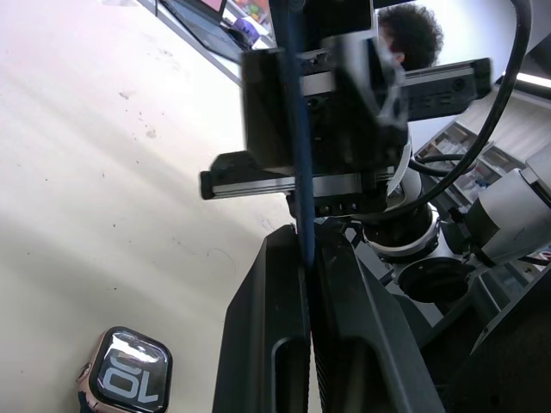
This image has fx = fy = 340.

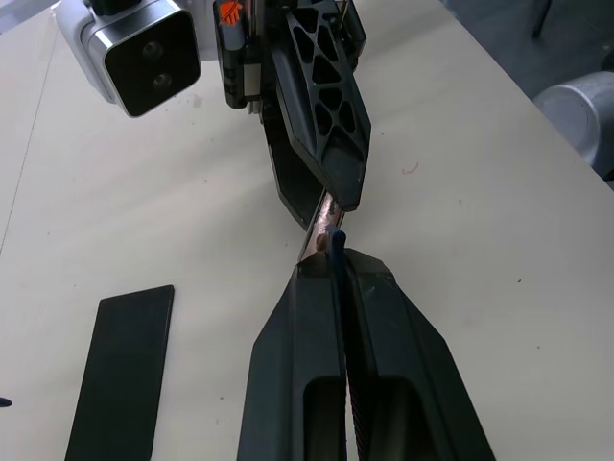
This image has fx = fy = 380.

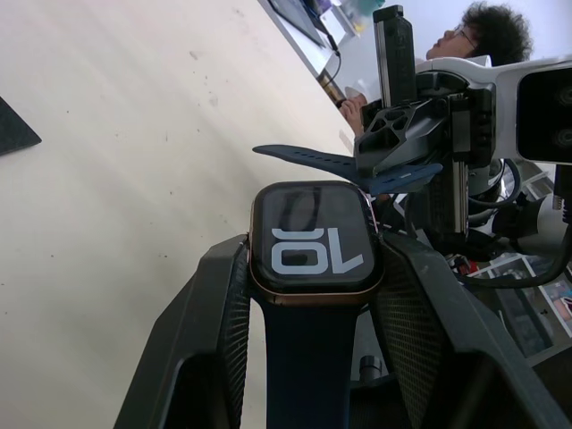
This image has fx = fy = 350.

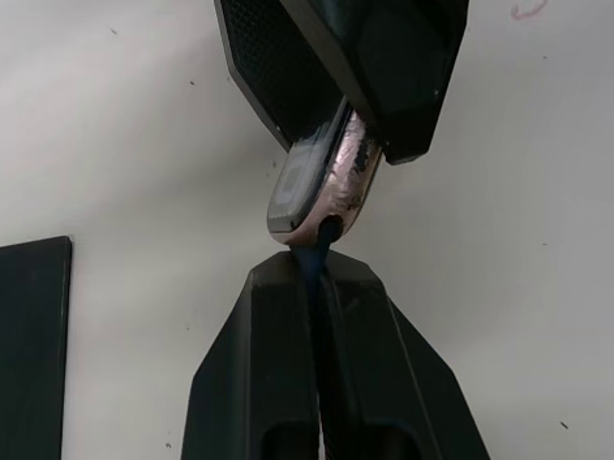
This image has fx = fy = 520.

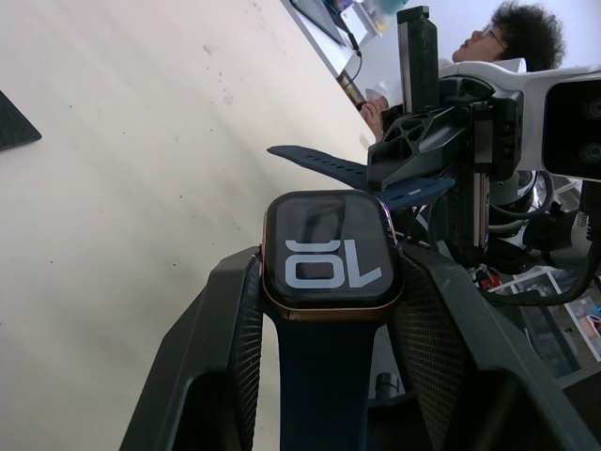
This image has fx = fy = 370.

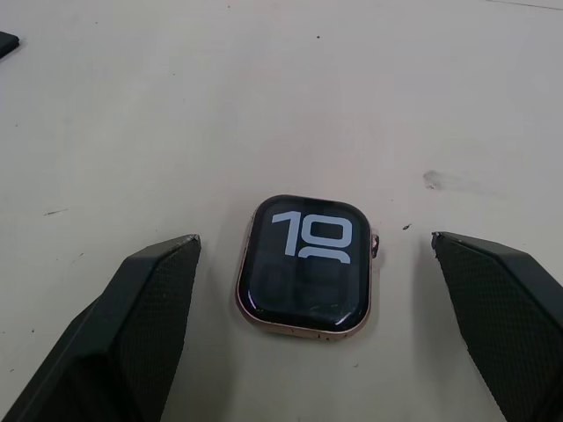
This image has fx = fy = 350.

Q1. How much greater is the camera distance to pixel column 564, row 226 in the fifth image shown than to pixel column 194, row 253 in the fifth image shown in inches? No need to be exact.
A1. 5

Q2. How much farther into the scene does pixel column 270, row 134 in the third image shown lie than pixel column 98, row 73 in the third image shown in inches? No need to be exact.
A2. 5

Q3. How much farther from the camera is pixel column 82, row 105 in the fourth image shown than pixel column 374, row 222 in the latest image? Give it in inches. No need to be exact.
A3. 3

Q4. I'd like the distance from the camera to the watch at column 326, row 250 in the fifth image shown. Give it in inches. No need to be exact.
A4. 4

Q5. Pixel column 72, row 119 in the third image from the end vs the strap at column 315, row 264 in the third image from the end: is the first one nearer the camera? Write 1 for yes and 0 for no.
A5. 0

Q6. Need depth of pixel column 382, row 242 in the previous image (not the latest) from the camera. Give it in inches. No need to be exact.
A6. 4

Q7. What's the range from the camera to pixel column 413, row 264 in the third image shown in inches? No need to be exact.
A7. 3

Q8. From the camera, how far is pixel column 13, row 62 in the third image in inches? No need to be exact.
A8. 6

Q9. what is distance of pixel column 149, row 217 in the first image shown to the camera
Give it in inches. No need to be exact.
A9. 9

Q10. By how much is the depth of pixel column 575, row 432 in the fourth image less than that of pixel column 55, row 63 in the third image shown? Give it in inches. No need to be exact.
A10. 2

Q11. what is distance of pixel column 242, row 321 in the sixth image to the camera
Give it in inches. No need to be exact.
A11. 4

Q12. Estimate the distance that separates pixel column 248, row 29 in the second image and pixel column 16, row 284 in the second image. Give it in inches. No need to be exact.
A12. 11

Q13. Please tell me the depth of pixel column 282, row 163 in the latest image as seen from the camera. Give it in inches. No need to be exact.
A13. 5

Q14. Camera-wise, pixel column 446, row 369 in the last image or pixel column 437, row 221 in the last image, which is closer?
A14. pixel column 446, row 369 in the last image

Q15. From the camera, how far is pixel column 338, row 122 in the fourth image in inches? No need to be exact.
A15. 4

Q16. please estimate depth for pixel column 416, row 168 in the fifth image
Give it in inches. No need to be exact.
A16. 5

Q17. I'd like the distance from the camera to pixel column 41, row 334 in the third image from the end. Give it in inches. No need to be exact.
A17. 7

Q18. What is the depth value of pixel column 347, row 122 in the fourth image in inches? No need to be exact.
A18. 3

